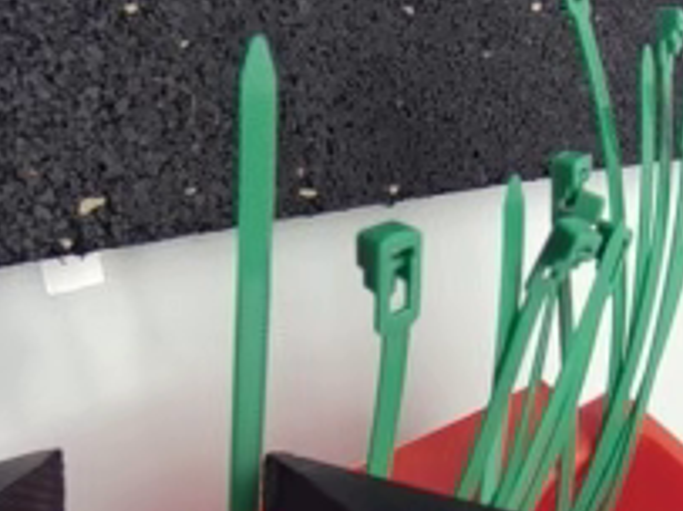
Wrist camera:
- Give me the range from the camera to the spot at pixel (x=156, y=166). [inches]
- approx. 6.7 in
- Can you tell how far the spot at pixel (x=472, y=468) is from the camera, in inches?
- approx. 5.7 in
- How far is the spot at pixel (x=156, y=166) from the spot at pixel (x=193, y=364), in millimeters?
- approx. 52 mm
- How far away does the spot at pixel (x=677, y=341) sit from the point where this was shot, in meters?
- approx. 0.334 m
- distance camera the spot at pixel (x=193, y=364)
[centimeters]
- approx. 18.9 cm
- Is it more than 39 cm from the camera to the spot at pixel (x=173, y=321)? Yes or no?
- no
